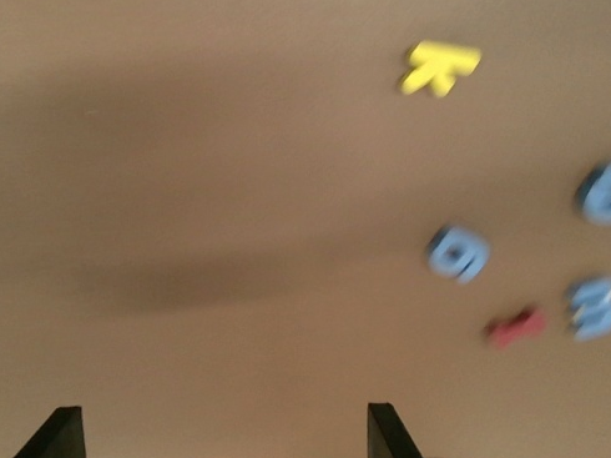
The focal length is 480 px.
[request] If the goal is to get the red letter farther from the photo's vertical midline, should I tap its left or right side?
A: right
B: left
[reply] B
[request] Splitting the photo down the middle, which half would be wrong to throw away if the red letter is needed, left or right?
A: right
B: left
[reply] A
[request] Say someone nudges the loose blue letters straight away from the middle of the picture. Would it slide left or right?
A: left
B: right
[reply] B
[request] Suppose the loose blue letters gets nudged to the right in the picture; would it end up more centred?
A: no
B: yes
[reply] A
